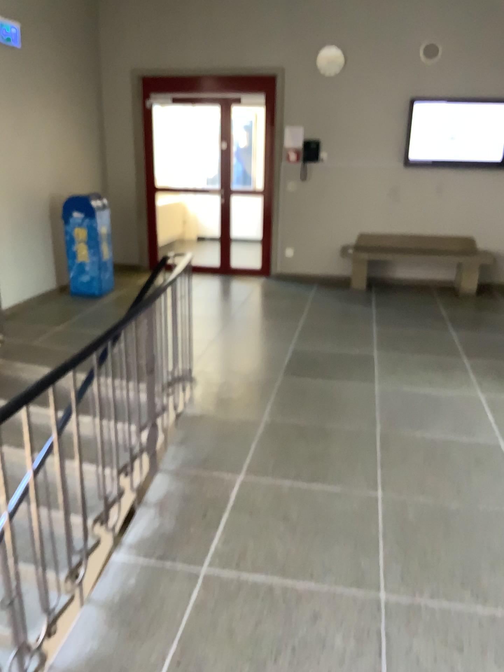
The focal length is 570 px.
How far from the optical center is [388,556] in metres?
2.32

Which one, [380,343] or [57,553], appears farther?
[380,343]

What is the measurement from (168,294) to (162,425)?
829mm

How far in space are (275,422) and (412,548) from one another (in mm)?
1264

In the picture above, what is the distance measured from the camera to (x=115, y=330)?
2371mm

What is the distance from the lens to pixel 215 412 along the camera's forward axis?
143 inches

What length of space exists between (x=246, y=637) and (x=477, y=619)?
828mm

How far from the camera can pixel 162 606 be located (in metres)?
2.05

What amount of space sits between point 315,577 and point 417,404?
1803 millimetres

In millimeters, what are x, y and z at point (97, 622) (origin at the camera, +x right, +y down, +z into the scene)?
(-537, 1026, 1980)

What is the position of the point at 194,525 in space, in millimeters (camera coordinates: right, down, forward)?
(-250, 866, 2500)

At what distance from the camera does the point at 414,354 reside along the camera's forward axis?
4.55 m

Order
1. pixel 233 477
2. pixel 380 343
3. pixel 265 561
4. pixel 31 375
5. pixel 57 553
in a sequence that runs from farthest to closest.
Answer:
pixel 380 343 → pixel 31 375 → pixel 57 553 → pixel 233 477 → pixel 265 561

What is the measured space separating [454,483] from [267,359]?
6.29ft

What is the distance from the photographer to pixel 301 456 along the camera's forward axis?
307cm

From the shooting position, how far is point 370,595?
6.92 feet

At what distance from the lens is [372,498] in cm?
270

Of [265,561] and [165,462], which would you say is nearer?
[265,561]

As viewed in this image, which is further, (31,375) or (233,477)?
(31,375)

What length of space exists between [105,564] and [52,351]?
8.32ft

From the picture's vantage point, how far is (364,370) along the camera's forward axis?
4.26 metres

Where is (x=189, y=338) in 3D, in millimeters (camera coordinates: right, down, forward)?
(-419, 68, 3832)

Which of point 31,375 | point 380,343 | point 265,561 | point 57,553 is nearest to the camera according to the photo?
point 265,561
